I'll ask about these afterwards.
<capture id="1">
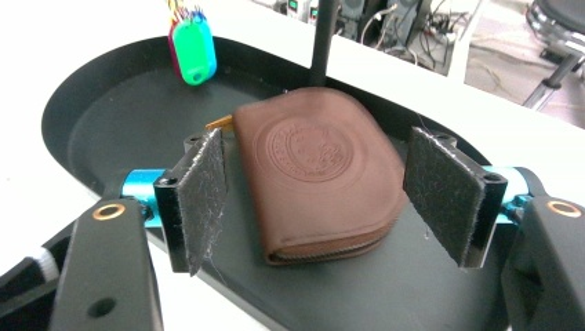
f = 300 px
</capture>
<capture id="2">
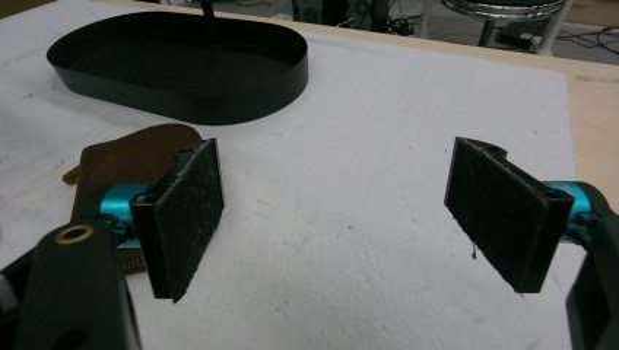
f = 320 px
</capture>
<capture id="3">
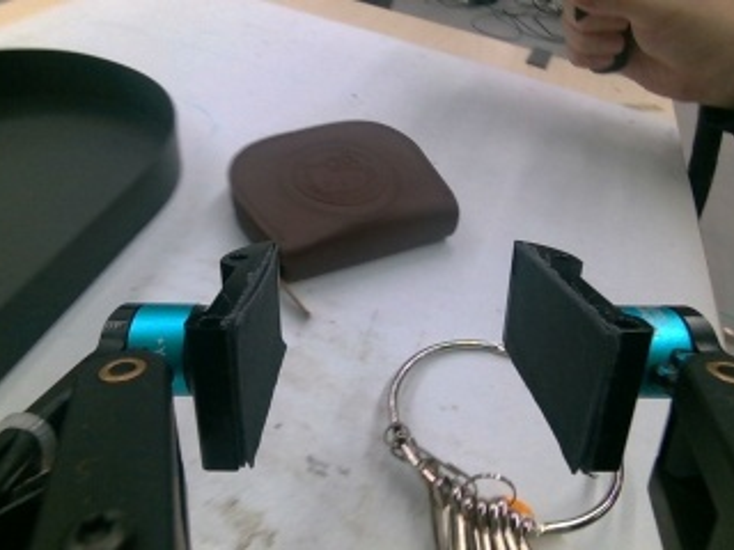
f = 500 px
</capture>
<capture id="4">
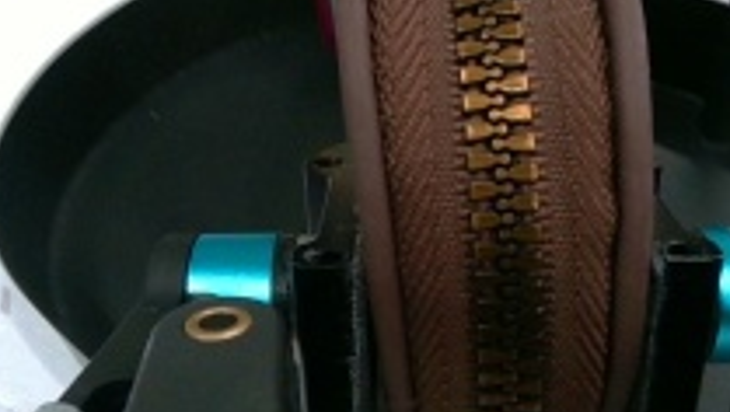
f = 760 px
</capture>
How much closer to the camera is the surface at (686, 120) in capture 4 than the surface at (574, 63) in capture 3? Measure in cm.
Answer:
16.0
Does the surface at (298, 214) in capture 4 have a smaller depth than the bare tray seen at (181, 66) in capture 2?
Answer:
Yes
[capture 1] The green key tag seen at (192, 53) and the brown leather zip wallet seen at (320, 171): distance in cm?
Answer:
13.0
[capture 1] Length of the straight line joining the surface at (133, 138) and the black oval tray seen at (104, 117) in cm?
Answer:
3.3
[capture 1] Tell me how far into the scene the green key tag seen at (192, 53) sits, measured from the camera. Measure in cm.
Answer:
21.1
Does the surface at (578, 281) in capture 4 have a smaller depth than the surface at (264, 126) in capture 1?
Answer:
Yes
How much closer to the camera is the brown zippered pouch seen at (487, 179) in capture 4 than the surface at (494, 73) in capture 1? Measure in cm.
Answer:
134.5
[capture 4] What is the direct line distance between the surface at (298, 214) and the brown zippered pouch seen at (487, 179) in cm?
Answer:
12.8
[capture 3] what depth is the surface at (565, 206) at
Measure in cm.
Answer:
31.1
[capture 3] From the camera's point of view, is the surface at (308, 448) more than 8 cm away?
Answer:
Yes
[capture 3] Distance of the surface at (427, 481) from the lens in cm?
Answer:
17.6
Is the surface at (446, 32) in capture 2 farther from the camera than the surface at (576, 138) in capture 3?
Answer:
Yes
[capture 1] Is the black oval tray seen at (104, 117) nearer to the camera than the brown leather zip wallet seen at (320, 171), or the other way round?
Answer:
brown leather zip wallet
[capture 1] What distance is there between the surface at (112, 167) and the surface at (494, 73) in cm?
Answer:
168.7
